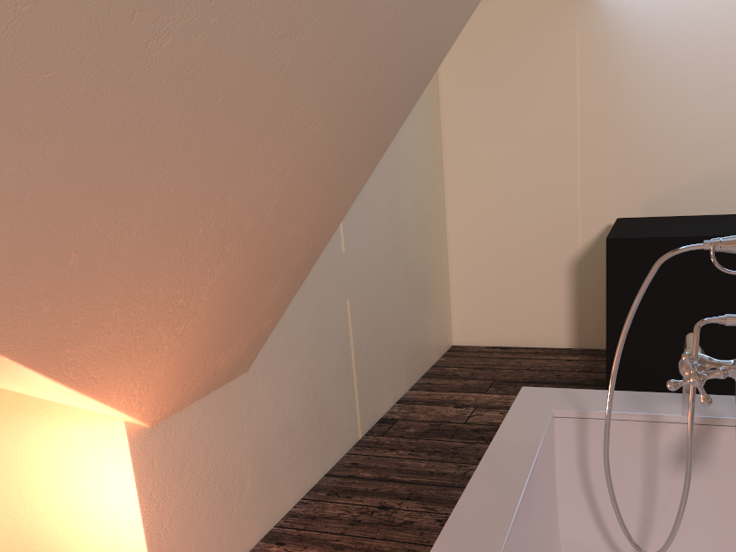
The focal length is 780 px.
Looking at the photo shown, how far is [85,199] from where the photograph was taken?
102cm

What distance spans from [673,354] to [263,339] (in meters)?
1.81

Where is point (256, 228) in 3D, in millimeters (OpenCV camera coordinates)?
(-231, -97, 1628)

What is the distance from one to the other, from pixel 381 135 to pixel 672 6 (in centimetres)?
270

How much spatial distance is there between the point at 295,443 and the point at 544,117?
2446 millimetres

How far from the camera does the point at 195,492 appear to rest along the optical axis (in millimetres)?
2097

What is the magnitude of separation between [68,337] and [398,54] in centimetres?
90

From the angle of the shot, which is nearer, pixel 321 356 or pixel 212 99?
pixel 212 99

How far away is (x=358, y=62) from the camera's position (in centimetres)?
152

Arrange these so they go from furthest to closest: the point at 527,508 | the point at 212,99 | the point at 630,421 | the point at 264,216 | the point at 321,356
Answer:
the point at 321,356, the point at 264,216, the point at 630,421, the point at 527,508, the point at 212,99

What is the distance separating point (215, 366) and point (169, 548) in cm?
49

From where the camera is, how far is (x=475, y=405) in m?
3.59

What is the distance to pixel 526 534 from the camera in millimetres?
1215

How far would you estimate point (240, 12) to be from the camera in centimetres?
106

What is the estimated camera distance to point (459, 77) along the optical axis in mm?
4390

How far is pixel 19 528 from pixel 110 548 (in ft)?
0.96

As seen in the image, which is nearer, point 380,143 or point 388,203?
point 380,143

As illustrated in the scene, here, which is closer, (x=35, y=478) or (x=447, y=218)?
(x=35, y=478)

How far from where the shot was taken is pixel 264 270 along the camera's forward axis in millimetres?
1854

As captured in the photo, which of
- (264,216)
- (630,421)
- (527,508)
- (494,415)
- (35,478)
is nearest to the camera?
(527,508)

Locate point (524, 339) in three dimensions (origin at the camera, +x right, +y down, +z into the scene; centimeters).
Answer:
(91, 37, 454)

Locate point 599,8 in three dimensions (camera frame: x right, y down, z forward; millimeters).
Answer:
(1179, -1357, 4096)

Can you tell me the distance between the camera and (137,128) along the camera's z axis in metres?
1.02
